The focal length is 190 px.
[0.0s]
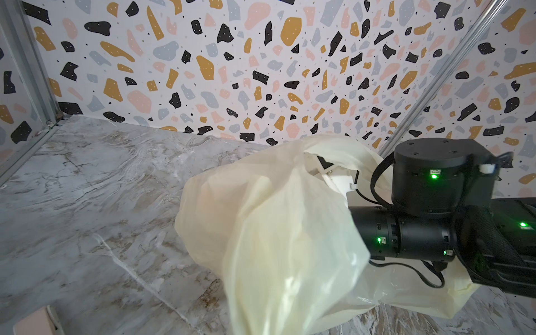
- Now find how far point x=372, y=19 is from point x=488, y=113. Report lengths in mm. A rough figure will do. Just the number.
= 481
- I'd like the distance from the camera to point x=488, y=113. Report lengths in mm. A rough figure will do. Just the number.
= 615
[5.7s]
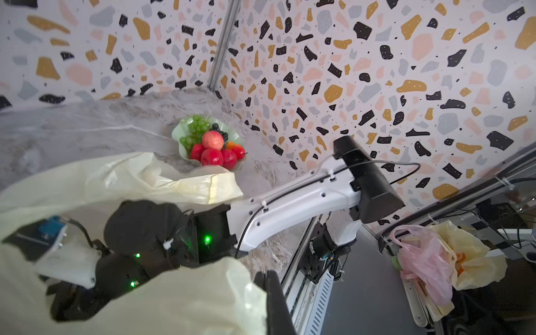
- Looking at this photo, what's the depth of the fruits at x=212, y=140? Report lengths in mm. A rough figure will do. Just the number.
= 519
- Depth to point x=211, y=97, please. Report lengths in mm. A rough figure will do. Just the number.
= 830
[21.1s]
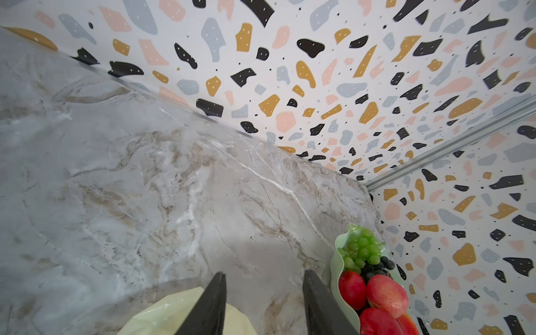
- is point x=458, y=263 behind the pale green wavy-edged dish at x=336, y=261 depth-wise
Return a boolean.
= True
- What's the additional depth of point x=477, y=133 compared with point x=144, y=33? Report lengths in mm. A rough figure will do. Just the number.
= 254
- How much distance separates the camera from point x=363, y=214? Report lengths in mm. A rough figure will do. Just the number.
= 601
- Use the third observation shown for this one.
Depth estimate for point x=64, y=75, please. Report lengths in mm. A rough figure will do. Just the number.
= 261
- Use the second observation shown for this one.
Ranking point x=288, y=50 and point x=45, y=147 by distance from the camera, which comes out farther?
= point x=288, y=50
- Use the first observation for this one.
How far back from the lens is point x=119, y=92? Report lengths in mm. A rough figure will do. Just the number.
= 498
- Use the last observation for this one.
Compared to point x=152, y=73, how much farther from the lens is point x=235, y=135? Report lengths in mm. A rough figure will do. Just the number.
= 87
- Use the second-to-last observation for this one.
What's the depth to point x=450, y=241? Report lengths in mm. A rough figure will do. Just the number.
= 695
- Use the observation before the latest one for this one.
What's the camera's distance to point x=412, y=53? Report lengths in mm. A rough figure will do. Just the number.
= 558
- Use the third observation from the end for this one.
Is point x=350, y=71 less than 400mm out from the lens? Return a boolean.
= False
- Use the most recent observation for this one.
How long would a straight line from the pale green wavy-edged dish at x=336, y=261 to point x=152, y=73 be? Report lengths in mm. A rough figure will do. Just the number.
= 457
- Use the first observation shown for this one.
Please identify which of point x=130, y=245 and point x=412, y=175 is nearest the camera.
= point x=412, y=175
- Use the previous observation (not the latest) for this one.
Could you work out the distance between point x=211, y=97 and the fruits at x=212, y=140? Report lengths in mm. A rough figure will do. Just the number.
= 396
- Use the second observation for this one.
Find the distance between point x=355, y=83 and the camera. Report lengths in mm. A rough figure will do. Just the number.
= 655
